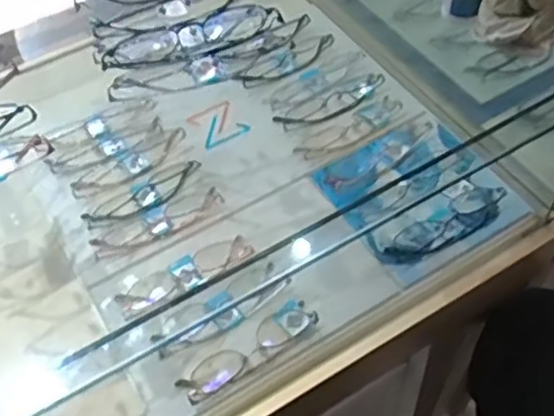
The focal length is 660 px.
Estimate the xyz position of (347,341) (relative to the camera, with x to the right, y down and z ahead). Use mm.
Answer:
(63, 119, 599)

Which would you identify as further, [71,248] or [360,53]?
[360,53]

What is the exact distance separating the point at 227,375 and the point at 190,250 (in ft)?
0.431

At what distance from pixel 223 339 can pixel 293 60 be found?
0.370 meters

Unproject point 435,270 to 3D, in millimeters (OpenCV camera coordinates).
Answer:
(151, 59, 637)

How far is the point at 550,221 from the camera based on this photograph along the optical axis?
2.223 ft

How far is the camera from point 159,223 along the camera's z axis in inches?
26.13

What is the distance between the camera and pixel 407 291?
624mm

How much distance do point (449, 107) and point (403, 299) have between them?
0.256 meters

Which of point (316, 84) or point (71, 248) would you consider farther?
point (316, 84)

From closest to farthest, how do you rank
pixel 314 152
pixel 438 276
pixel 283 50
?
pixel 438 276
pixel 314 152
pixel 283 50

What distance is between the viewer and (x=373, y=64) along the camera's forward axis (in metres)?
0.794

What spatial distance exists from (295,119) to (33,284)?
0.329m

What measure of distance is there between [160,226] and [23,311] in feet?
0.500

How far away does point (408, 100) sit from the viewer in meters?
0.754

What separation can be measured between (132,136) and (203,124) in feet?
0.264

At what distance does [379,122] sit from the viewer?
0.745 meters

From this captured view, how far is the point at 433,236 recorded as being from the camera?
64.8cm

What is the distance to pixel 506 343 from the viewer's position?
77.7 cm

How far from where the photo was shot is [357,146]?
0.715 m

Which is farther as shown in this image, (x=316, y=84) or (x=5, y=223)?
(x=316, y=84)

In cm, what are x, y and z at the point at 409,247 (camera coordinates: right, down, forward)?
(12.8, 3.8, 64.4)

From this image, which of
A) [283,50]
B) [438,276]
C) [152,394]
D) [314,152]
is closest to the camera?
[152,394]
